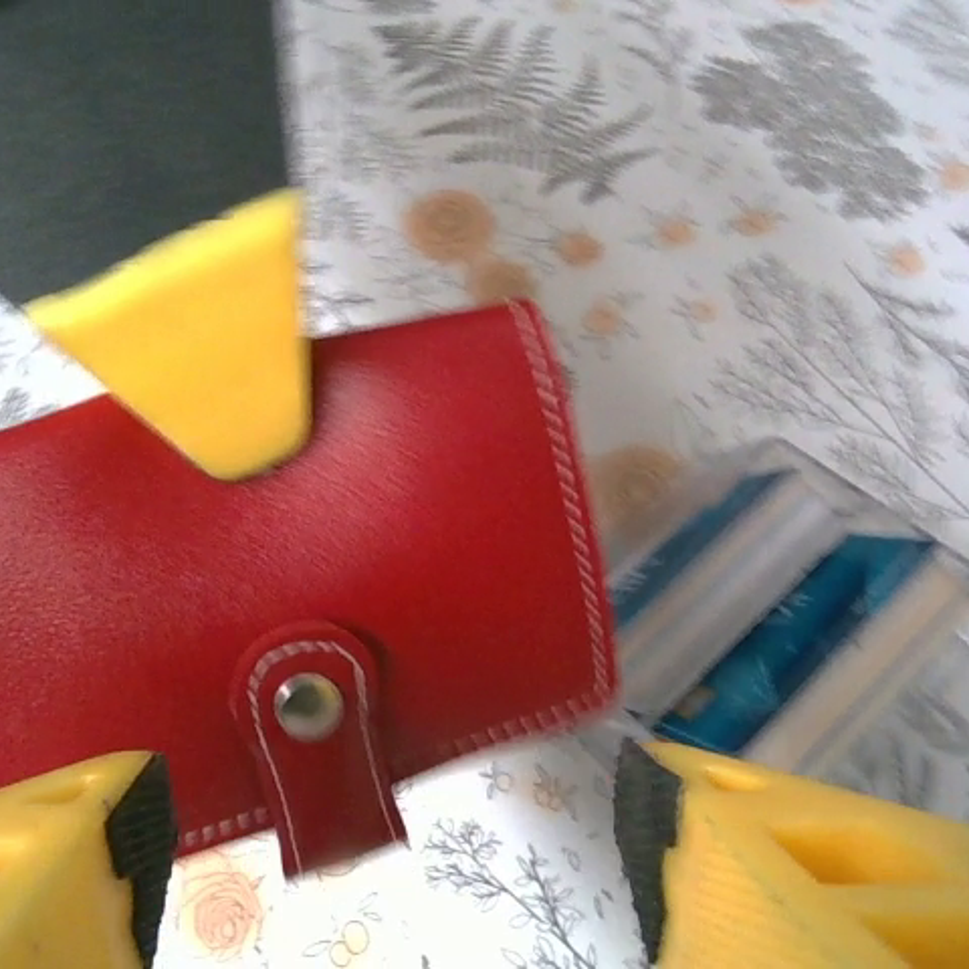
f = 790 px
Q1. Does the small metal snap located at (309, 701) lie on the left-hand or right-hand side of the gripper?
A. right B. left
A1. B. left

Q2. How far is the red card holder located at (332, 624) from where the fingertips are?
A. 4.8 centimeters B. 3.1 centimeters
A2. B. 3.1 centimeters

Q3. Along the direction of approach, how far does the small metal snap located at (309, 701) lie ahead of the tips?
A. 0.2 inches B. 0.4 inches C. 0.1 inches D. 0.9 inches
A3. D. 0.9 inches

